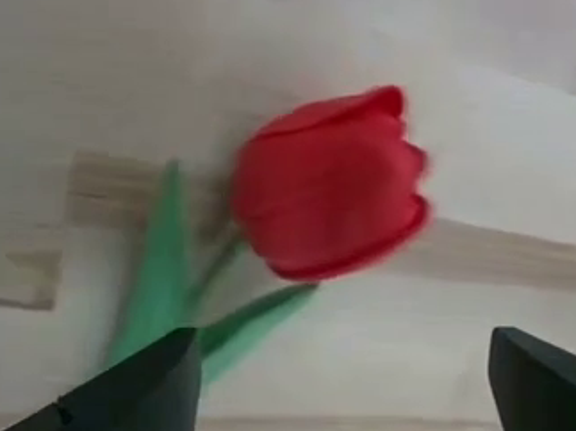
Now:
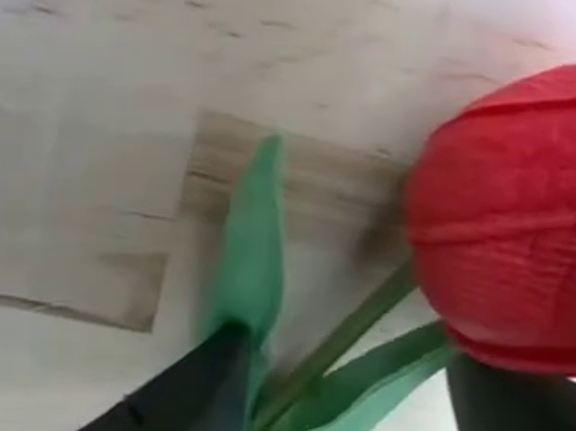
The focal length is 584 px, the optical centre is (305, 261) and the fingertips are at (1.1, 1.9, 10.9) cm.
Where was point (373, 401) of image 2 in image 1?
[239, 341]
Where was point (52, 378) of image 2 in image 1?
out of view
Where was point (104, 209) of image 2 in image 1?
[13, 224]
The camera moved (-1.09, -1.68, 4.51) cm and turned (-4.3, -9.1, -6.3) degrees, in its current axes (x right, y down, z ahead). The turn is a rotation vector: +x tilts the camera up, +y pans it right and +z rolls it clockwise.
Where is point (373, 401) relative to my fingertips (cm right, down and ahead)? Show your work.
In image 1: (239, 341)
Lens distortion: small
With the camera's turn undone = (239, 341) rotated by (4.3, 9.1, 6.3) degrees = (326, 294)
Shift in y = 294 − 401 = -107 px
Pixels from centre = 294 − 261 = 33 px
Depth = (focal length × move down − pixels from centre × move ahead) / shift = (584 × (-1.68) − 33 × 4.51) / (-107) = (-981.12 − 148.83) / (-107) = -1129.95 / (-107) = 10.6 cm
Right of the camera = (x − centre x) × depth / focal length = (373 − 305) × 10.6 / 584 = 1.2 cm
Down from the camera = (y − centre y) × depth / focal length = (401 − 261) × 10.6 / 584 = 2.5 cm
Offset = (right, down, depth) − fingertips = (1.2, 2.5, 10.6) − (1.1, 1.9, 10.9) = (0.1, 0.6, -0.3) cm
Between the fingers? yes
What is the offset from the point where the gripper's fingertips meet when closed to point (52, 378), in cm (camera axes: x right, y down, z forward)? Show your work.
In image 1: out of view, so can't triangulate
Depth ≈ 10.6 cm
Right of the camera = (x − centre x) × depth / focal length = (52 − 305) × 10.6 / 584 = -4.6 cm
Down from the camera = (y − centre y) × depth / focal length = (378 − 261) × 10.6 / 584 = 2.1 cm
Offset = (right, down, depth) − fingertips = (-4.6, 2.1, 10.6) − (1.1, 1.9, 10.9) = (-5.7, 0.2, -0.3) cm
Between the fingers? no
